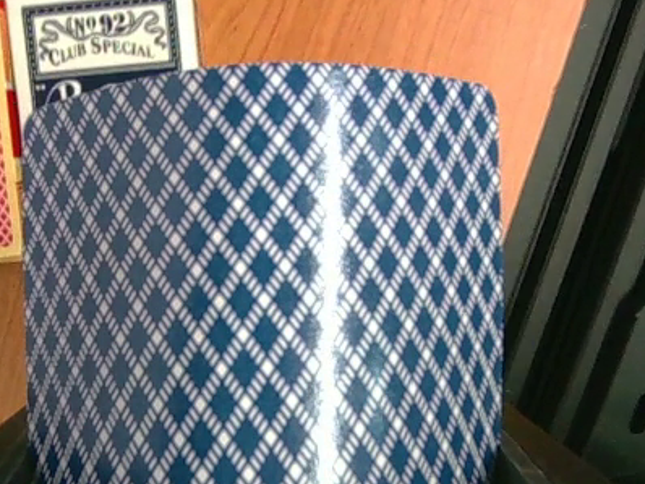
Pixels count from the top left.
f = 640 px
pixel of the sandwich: Not visible
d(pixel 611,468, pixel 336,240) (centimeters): 23.8
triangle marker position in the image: Not found
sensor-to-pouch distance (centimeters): Not in the image
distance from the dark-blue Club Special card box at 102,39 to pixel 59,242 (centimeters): 16.0
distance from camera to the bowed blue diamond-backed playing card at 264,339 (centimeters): 6.0
